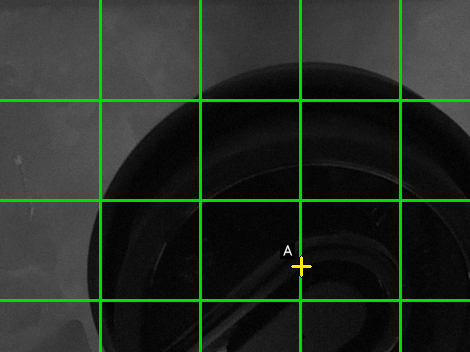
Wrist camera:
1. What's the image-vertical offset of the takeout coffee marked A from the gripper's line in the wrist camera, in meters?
0.027 up
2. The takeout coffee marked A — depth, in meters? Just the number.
0.072
